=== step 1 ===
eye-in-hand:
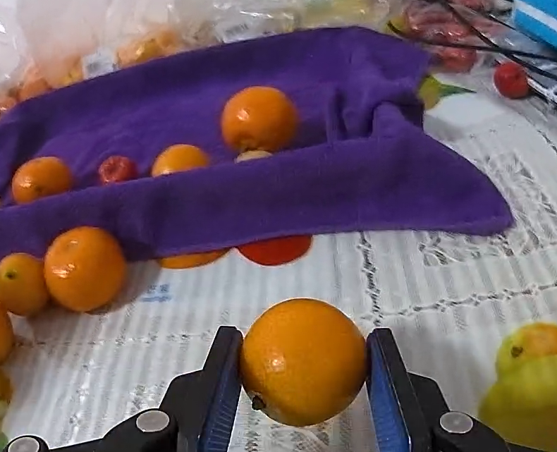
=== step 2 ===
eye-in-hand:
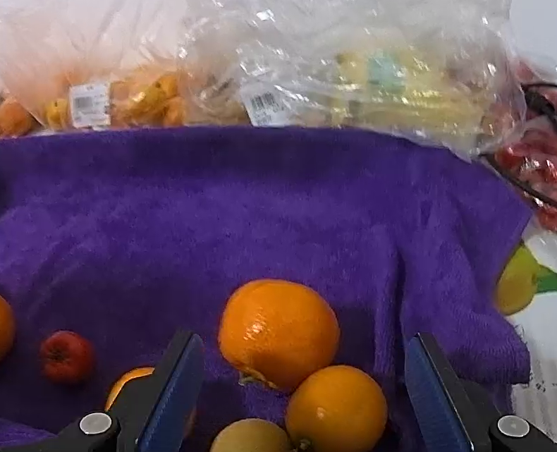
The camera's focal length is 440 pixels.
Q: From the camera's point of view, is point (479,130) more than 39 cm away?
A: No.
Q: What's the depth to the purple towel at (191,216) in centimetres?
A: Approx. 25.2 cm.
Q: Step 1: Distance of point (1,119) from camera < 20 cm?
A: No.
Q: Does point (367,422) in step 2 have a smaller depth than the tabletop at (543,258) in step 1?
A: Yes.
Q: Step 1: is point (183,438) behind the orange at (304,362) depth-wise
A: No.
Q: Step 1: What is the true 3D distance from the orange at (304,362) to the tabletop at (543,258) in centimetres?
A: Approx. 12.8 cm.
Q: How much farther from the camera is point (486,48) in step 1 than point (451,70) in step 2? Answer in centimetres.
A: 7.5 cm.
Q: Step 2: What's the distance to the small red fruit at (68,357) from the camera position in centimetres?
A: Approx. 15.9 cm.
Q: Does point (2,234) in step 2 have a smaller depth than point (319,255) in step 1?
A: No.
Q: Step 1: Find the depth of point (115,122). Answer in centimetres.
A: Approx. 35.3 cm.
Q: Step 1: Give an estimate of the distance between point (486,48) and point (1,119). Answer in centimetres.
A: Approx. 42.7 cm.
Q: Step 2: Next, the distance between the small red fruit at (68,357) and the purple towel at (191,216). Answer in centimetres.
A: Approx. 11.6 cm.
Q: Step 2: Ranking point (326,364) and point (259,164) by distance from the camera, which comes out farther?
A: Point (259,164).
